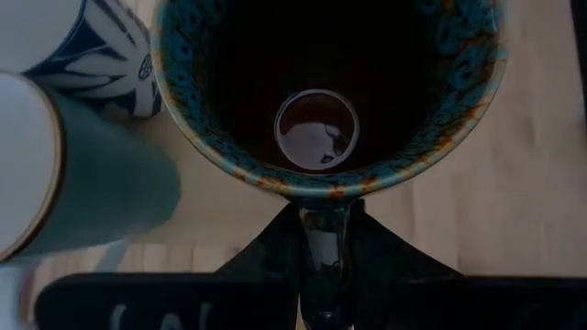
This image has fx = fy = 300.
The camera sees point (481, 60) at a depth of 78 millimetres.
Along the camera's viewing axis, point (134, 297) is 34 millimetres out.
For point (552, 199) versus point (483, 20), the deeper object is point (552, 199).
Comparing point (542, 51) and point (196, 42), the smaller distance from the camera belongs to point (196, 42).
The depth of point (144, 89) is 213 millimetres.
